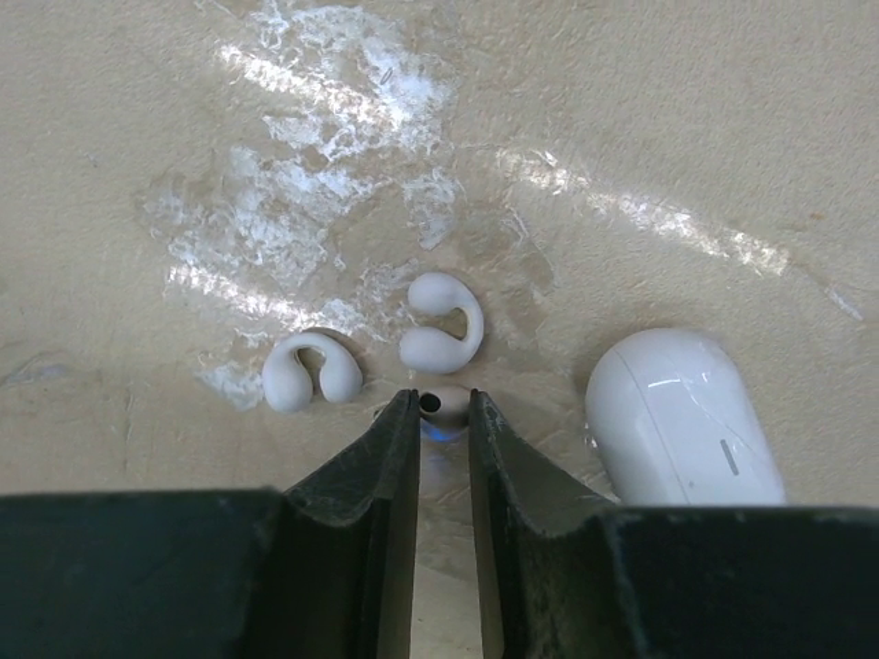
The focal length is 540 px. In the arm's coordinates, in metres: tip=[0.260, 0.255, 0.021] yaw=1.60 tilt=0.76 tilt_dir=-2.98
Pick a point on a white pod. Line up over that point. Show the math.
White pod: pixel (289, 387)
Where the gripper would land: (448, 397)
Error right in the picture ≈ -0.044 m
Error up in the picture ≈ 0.003 m
Picture right, in the arm's axes = (cos(yaw), sin(yaw)) = (cos(1.60), sin(1.60)) = (-0.029, 1.000)
Picture up, in the arm's axes = (-sin(yaw), cos(yaw)) = (-1.000, -0.029)
Move = error right · picture right + error up · picture up = -0.044 · (-0.029, 1.000) + 0.003 · (-1.000, -0.029) = (-0.002, -0.044) m
New position = tip + move = (0.260, 0.255) + (-0.002, -0.044) = (0.258, 0.211) m
Length of the move = √((-0.002)² + (-0.044)²) = 0.044 m
Lined up before moving (within 0.02 m)? 0.044 ≥ 0.02, so no
